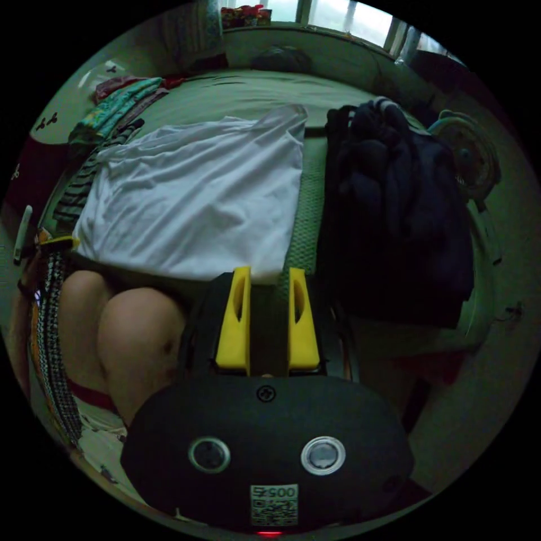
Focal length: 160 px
1. Depth-wise, which is further back, the spot at pixel (x=138, y=203) or the spot at pixel (x=369, y=160)? Reply in plain English.
Farther: the spot at pixel (x=138, y=203)
2. How do the spot at pixel (x=178, y=402) and the spot at pixel (x=273, y=136) compare, which is closer to the camera? Reply in plain English.
The spot at pixel (x=178, y=402).
3. How much distance separates the camera from the t-shirt at pixel (x=197, y=197) (cm)? Reply in plain English.
Depth: 22.3 centimeters.
